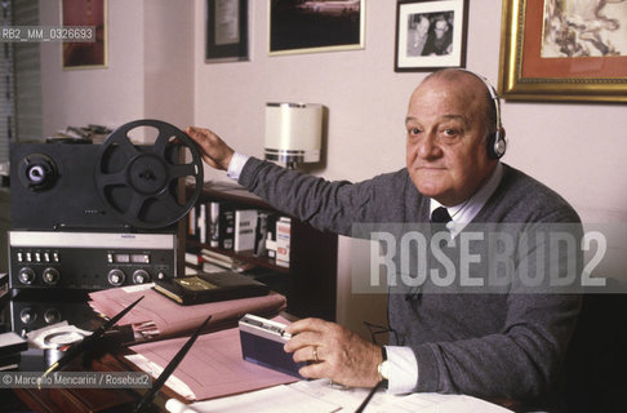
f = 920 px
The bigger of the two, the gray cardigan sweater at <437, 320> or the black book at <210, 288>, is the gray cardigan sweater.
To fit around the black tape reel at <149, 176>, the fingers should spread 0.8 feet.
